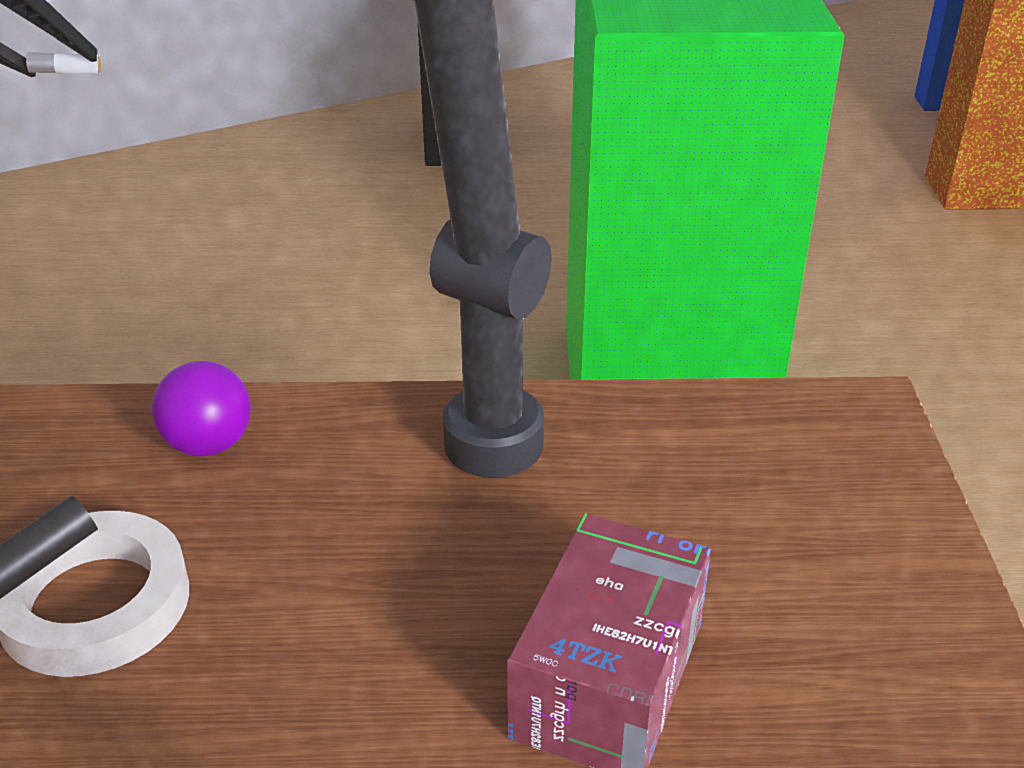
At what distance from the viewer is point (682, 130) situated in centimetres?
165.9

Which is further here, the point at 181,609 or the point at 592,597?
the point at 181,609

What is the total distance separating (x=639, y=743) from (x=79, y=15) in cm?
266.0

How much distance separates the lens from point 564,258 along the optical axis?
2.588 meters

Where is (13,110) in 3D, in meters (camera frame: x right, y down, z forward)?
(-1.192, -0.654, 2.852)

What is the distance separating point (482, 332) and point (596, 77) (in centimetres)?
93.6

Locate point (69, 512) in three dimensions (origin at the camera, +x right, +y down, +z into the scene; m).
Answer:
(-0.219, 0.064, 0.591)

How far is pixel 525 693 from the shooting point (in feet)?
2.049

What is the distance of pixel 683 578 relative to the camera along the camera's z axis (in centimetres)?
65.9

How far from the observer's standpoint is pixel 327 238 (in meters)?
2.659

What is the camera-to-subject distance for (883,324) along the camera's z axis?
7.817 ft

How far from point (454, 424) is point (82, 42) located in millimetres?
382

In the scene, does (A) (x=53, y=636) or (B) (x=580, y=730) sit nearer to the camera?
(B) (x=580, y=730)

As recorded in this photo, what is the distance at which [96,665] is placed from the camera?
2.257ft

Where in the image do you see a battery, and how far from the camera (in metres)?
[61,63], 0.873 metres

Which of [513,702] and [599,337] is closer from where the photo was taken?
[513,702]

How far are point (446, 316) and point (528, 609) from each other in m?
1.708

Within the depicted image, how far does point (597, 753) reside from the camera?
63.0cm
